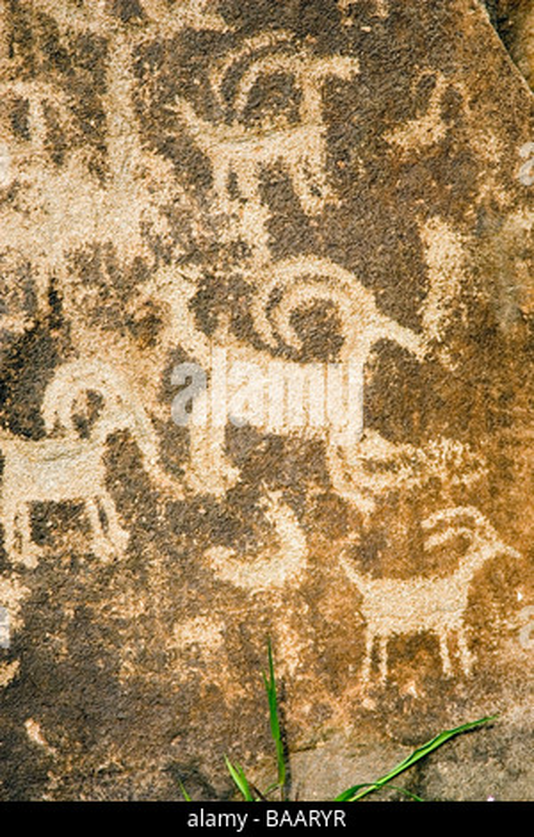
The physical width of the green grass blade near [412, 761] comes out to 0.3 inches.
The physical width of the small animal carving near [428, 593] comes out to 5.8 inches.
